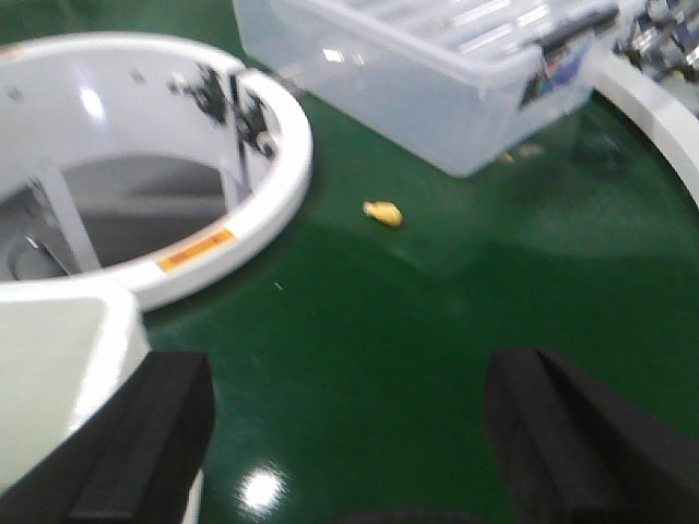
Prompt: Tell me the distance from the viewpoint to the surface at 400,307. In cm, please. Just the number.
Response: 58.0

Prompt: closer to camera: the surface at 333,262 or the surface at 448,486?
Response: surface at 448,486

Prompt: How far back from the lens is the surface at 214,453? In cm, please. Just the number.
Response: 46.1

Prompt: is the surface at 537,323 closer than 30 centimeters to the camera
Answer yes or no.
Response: no

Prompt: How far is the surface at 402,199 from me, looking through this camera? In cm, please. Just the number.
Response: 70.9

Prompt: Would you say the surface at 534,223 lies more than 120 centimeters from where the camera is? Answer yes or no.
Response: no

